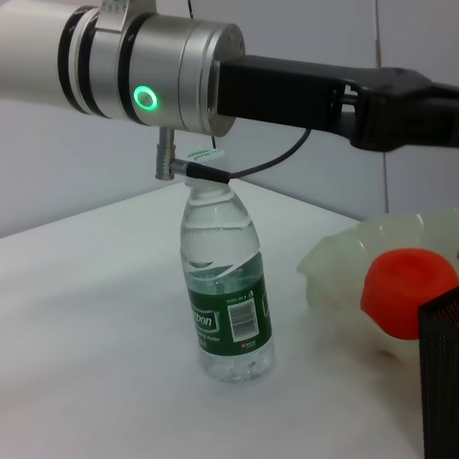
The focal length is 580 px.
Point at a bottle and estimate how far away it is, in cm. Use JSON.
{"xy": [219, 239], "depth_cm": 40.9}
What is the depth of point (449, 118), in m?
0.292
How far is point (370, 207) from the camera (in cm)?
69.2
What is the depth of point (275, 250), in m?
0.674
